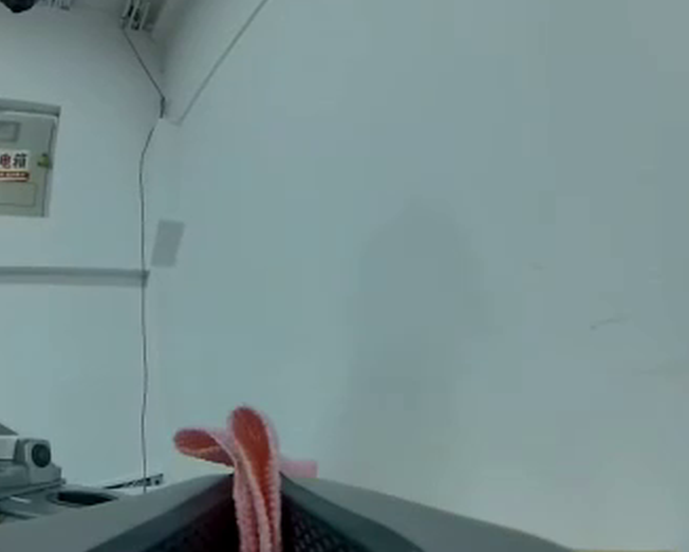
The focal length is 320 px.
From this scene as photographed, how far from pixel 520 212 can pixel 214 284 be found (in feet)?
2.64

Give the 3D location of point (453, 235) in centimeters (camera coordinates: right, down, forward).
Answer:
(16.7, -6.2, 50.2)

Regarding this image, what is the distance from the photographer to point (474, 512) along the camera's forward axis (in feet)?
1.39

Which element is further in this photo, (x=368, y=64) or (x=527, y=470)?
(x=368, y=64)

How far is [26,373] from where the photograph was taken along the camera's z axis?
67.4 cm

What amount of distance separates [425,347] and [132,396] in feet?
3.38

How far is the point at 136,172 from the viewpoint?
1133 mm

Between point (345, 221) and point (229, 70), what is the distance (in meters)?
0.76

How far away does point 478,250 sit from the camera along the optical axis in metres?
0.48

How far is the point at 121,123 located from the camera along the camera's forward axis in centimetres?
113.7

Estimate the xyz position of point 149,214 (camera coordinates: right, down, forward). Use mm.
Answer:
(-741, -262, 1083)

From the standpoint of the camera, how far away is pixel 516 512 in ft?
1.27

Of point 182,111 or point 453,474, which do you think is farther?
point 182,111

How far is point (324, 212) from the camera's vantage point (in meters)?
0.67

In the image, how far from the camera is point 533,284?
0.42 metres

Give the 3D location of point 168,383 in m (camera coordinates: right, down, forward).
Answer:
(-0.664, 0.410, 1.041)

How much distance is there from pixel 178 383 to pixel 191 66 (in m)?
1.32

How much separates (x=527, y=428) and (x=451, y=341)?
164 mm

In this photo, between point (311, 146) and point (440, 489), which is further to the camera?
point (311, 146)

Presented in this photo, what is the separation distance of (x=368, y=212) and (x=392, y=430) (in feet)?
1.29

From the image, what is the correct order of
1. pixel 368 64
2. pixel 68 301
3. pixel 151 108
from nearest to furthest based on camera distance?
pixel 368 64 → pixel 68 301 → pixel 151 108

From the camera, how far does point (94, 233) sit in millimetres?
943

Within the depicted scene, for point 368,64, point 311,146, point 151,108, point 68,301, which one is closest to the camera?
point 368,64
